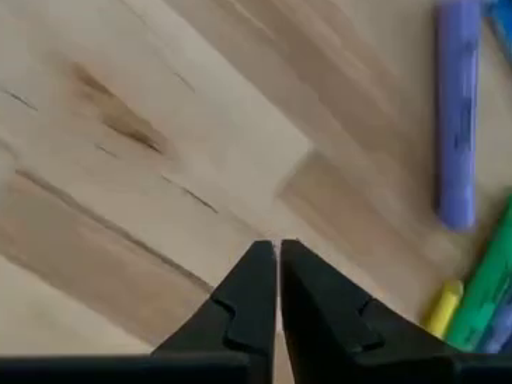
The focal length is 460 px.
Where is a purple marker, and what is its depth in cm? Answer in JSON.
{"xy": [460, 4], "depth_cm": 22.5}
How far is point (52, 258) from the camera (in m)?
0.213
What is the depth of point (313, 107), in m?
0.229
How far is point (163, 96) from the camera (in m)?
0.208
